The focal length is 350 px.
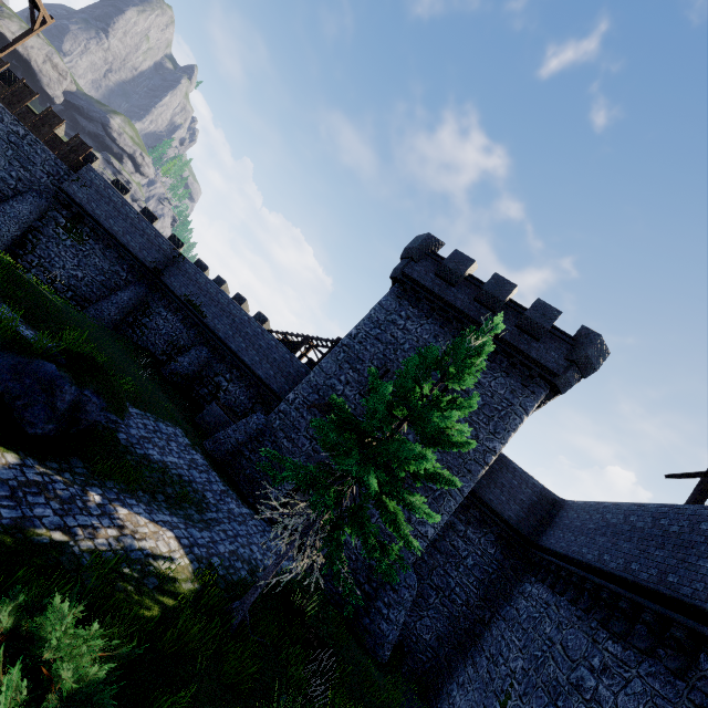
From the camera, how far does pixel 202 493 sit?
44.8 ft

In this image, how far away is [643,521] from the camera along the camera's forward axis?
10547 millimetres

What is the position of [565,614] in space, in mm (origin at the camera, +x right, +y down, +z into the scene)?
(6910, 8498, 11547)

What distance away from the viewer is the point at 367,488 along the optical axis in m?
8.03

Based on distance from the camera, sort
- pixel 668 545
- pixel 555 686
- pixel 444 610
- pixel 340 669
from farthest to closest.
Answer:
pixel 444 610 > pixel 340 669 > pixel 555 686 > pixel 668 545

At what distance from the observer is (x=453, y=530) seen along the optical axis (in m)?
18.2

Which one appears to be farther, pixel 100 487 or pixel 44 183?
pixel 44 183

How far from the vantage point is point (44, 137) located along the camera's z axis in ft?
79.6

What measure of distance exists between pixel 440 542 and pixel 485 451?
551 centimetres

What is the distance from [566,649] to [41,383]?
15977mm

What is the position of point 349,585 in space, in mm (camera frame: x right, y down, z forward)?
(-107, 4979, 7605)

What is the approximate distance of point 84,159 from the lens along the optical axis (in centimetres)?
2828

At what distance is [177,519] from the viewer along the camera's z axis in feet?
35.7

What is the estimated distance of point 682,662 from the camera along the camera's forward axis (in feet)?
22.9

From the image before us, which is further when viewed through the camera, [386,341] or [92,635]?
[386,341]

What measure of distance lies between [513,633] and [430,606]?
459cm

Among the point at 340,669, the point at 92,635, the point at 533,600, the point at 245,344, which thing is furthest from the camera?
the point at 245,344

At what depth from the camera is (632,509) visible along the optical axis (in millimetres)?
11508

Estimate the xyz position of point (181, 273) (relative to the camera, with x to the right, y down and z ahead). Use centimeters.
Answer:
(-1335, -622, 2747)

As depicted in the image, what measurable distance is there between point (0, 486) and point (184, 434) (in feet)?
32.9

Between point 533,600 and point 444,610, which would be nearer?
point 533,600

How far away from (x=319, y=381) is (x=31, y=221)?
931 inches

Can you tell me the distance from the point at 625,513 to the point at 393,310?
521 inches
